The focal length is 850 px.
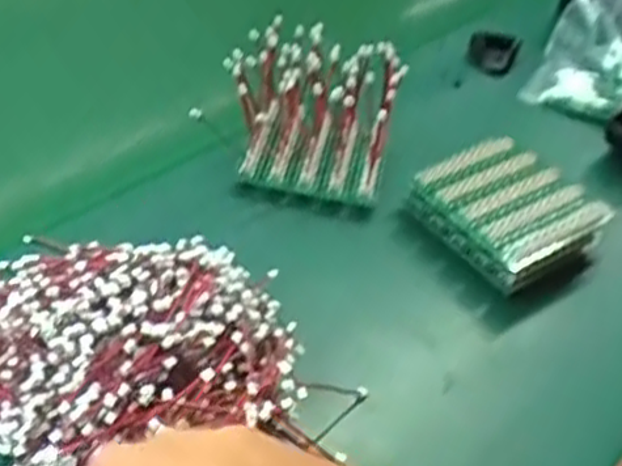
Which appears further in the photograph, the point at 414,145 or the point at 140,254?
the point at 414,145

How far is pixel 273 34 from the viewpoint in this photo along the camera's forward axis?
538 mm

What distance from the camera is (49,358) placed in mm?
356

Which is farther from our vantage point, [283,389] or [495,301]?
[495,301]

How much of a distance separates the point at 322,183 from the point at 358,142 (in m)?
0.038

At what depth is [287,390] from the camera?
1.230 ft

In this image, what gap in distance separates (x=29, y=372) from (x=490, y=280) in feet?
0.816

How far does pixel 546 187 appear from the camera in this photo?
0.504 meters

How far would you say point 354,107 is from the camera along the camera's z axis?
1.706 feet

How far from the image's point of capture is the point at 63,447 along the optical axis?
34.8 centimetres

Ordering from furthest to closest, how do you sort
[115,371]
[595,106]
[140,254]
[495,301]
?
1. [595,106]
2. [495,301]
3. [140,254]
4. [115,371]

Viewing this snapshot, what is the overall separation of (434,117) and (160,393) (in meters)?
0.509

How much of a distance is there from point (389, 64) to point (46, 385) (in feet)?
0.955

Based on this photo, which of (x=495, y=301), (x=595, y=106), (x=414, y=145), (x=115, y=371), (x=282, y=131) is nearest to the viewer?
(x=115, y=371)

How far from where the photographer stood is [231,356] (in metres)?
0.373

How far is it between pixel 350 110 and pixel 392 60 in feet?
0.139

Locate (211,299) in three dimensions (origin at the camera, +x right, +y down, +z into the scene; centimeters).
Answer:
(-4.4, 2.9, 37.5)

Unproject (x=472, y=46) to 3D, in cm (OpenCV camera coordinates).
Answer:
(12.7, -14.8, 68.0)

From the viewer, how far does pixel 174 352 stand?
362mm

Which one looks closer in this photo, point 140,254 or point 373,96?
point 140,254

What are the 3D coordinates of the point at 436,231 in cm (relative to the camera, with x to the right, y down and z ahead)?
(7.3, -0.1, 49.7)

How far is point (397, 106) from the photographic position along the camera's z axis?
2.758 feet

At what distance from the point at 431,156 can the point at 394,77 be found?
1.129ft
